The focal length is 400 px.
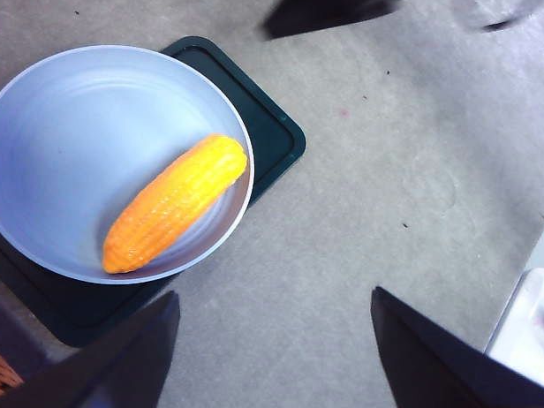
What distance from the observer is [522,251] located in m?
0.43

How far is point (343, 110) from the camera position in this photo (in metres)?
0.43

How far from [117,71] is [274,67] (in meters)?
0.16

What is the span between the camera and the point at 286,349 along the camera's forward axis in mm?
326

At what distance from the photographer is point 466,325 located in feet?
1.25

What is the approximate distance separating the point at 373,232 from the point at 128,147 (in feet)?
0.78

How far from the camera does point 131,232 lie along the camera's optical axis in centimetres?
28.2

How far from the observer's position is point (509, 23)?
57.6 centimetres

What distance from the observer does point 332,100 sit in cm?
43.4

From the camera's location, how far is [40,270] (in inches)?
11.58

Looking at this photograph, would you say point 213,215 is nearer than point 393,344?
No

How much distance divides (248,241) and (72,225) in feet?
0.45

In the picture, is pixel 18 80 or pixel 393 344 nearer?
pixel 393 344

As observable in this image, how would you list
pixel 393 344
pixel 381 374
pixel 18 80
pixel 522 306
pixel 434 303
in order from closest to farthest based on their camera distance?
1. pixel 393 344
2. pixel 18 80
3. pixel 381 374
4. pixel 434 303
5. pixel 522 306

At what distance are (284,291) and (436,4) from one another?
0.45 m

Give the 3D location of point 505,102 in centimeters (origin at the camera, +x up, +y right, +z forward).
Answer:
(12.9, 29.8, 51.1)

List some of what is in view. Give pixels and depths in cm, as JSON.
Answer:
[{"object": "cob", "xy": [175, 204], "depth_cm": 29.4}]

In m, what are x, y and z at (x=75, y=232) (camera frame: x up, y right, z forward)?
(-0.022, -0.147, 0.304)
